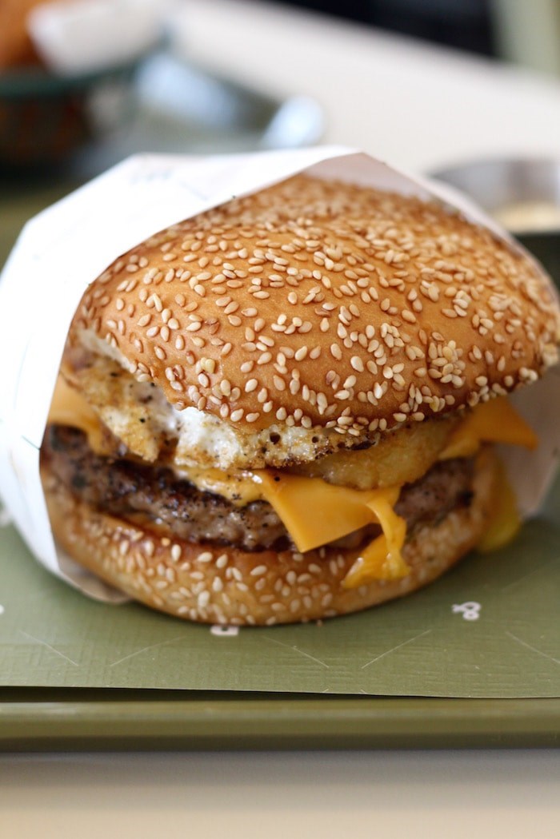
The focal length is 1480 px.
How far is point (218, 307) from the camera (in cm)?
31.4
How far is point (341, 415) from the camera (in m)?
0.313
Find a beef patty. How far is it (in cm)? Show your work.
Pixel: (213, 509)
Endpoints: (51, 472), (468, 503)
Apparent size = √((468 − 51)² + (503 − 472)²) = 418 px
Actual size ≈ 9.7 cm
Distance from the camera = focal length × actual size ÷ apparent size = 1480 × 9.7 ÷ 418 = 34.3 cm
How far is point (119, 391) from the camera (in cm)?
33.5
